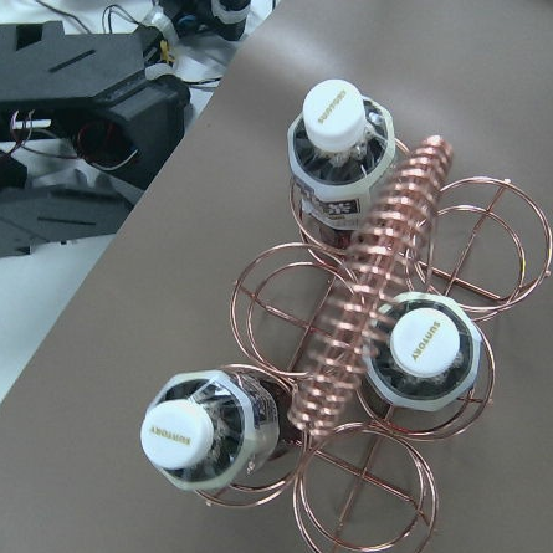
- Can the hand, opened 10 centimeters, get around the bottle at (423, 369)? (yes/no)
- Yes.
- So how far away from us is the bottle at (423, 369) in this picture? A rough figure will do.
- Close to 0.26 meters.
